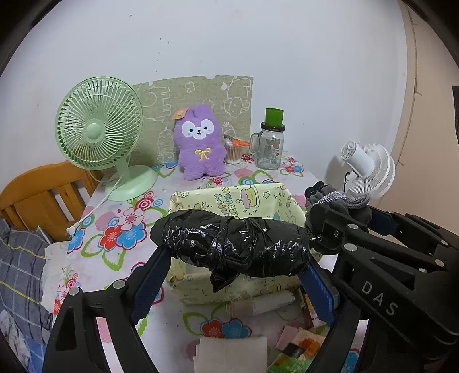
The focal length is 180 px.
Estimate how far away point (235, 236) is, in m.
0.107
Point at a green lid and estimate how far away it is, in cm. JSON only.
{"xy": [274, 117], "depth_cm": 44.3}
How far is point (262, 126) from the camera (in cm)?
47.0
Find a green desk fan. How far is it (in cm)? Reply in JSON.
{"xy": [99, 135], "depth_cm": 25.9}
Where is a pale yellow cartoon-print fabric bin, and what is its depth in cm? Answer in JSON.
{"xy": [252, 198], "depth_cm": 30.4}
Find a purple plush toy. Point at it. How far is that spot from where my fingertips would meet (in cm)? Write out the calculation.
Where the fingertips would meet: at (231, 246), depth: about 13.1 cm
Purple plush toy: at (201, 143), depth: about 45.1 cm
Forward = object depth - fingertip depth = 45.1 - 13.1 = 32.0 cm
Right of the fingertips: about -8.1 cm
Down from the fingertips: about -18.6 cm
Distance = sqrt(forward^2 + right^2 + down^2) = sqrt(32.0^2 + (-8.1)^2 + (-18.6)^2) = 37.9 cm
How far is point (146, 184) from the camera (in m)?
0.449
